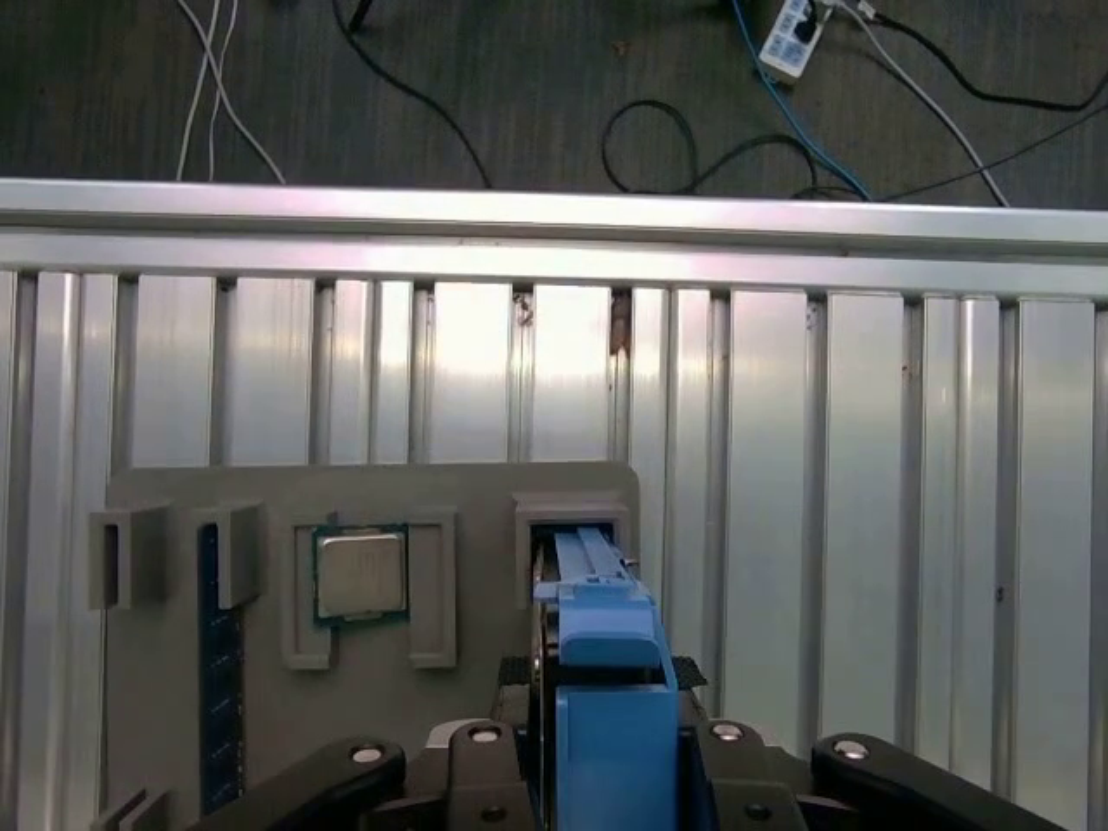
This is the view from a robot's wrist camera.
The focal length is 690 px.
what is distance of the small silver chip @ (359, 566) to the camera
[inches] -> 10.1 inches or so.
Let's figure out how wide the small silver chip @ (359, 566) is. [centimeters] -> It's about 3.2 centimeters across.
